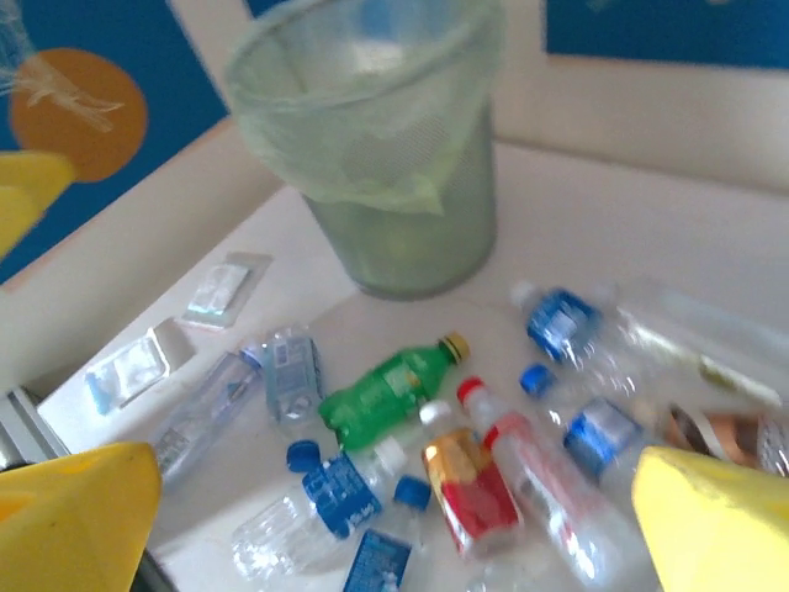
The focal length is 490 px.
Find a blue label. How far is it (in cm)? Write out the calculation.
Location: (343, 500)
Opposite edges: (320, 468), (359, 523)
Span in pixels = √((359 - 320)² + (523 - 468)²) = 67 px
Real span ≈ 5.6 cm
Distance from the camera = focal length × real span / span in pixels = 490 × 5.6 / 67 = 41.0 cm
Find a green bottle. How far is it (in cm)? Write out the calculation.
Location: (390, 394)
Opposite edges: (334, 431), (463, 339)
Span in pixels = √((463 - 334)² + (431 - 339)²) = 158 px
Real span ≈ 15.6 cm
Distance from the camera = focal length × real span / span in pixels = 490 × 15.6 / 158 = 48.4 cm
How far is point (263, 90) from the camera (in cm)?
51.2
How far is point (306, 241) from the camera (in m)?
0.724
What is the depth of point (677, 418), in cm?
39.7
